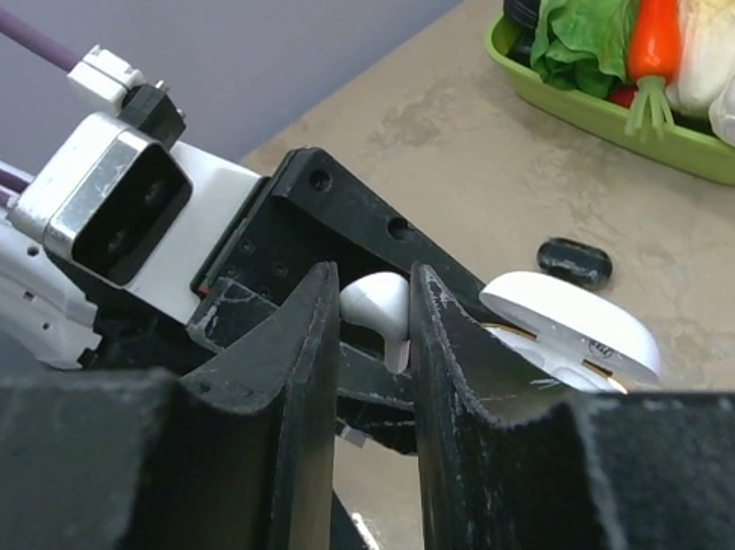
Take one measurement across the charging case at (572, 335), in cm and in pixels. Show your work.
Actual span ≈ 5.3 cm
Opposite edges: (482, 290), (658, 378)
Span in the image = sqrt((658 - 482)^2 + (378 - 290)^2) = 197 px
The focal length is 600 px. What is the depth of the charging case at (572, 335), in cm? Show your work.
Distance = focal length * actual span / span in the image = 600 * 5.3 / 197 = 16.1 cm
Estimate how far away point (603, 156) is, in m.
0.61
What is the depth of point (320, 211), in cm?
20.0
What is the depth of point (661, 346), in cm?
48.2
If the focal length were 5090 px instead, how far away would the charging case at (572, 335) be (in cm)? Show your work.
Distance = focal length * actual span / span in the image = 5090 * 5.3 / 197 = 136.9 cm
